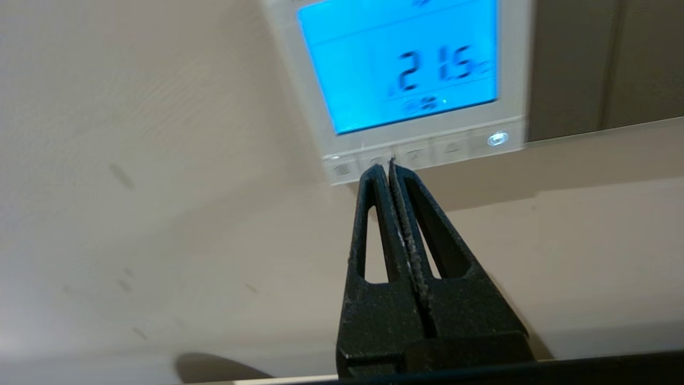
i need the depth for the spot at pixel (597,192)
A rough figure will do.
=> 17 cm
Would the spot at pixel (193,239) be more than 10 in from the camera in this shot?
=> No
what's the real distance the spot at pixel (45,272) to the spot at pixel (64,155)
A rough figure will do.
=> 11 cm
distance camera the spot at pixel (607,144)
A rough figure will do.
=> 15 cm
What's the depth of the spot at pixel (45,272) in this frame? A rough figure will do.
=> 23 cm
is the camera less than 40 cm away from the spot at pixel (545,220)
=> Yes
